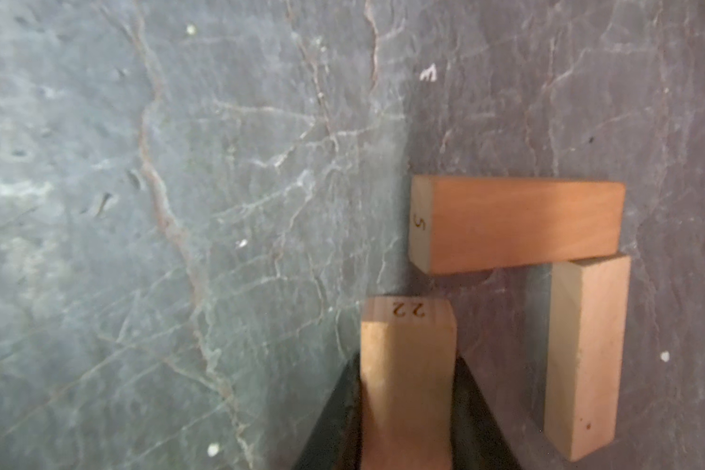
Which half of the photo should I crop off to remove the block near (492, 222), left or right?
right

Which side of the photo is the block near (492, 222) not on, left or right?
left

